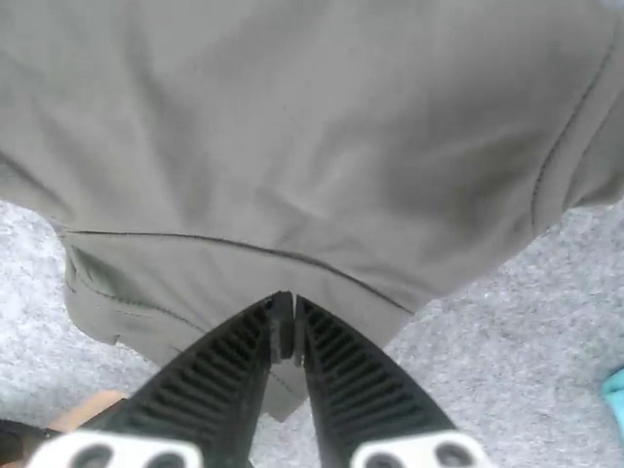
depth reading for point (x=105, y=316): 21 cm
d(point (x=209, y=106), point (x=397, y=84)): 6 cm
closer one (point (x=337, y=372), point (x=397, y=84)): point (x=337, y=372)
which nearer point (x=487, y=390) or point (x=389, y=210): point (x=389, y=210)
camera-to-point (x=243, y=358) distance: 10 cm
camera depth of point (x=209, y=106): 15 cm
